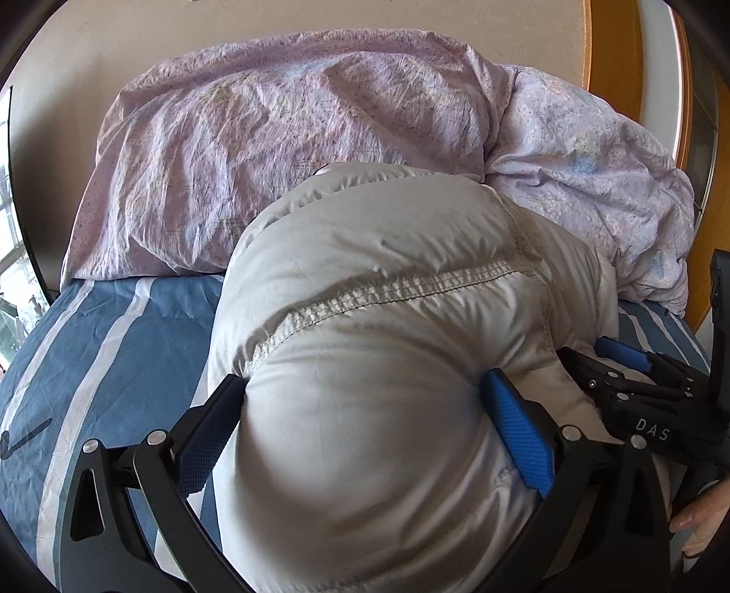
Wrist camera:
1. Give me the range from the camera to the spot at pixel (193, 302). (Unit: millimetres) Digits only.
243
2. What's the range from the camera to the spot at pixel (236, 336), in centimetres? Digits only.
10.8
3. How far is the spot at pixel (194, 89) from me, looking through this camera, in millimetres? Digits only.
231
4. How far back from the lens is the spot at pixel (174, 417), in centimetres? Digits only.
15.1
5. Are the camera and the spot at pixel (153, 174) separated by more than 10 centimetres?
yes
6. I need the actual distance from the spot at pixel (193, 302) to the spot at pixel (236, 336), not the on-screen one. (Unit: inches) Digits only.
7.0
